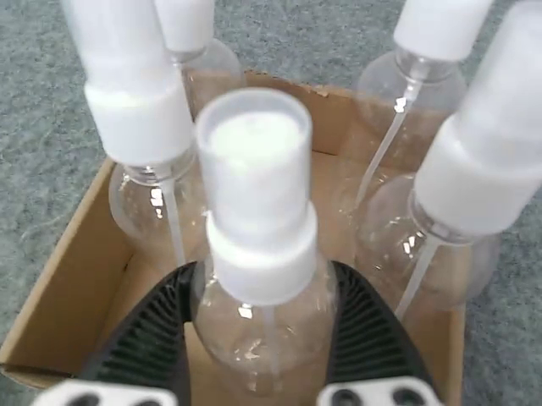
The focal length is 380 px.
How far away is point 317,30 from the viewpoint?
0.32m

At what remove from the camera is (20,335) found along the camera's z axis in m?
0.16

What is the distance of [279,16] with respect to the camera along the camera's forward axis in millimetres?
323

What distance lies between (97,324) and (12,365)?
5.5cm

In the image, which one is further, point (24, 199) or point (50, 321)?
point (24, 199)

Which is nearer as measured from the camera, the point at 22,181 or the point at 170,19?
the point at 170,19

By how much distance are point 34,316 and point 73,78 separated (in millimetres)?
199

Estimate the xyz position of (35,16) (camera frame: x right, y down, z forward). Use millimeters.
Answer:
(-209, -161, 326)

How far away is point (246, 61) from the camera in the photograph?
30.2cm

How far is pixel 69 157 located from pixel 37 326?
0.428 ft

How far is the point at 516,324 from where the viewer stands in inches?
8.41

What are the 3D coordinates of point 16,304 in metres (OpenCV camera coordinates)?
(-0.147, 0.056, 0.214)

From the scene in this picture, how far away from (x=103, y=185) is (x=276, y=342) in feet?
0.45

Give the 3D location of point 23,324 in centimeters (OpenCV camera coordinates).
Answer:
(-10.8, 5.1, 16.2)

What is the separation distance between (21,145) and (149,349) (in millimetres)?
235

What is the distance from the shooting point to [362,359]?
0.09 meters

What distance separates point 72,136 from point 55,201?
0.170 feet

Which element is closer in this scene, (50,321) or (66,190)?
(50,321)

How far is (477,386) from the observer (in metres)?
0.20

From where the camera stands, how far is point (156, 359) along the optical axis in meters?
0.09

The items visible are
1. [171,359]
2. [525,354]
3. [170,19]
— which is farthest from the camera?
[525,354]

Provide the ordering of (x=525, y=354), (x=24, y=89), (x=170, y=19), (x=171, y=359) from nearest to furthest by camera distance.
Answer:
(x=171, y=359) → (x=170, y=19) → (x=525, y=354) → (x=24, y=89)

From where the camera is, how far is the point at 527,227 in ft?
0.79
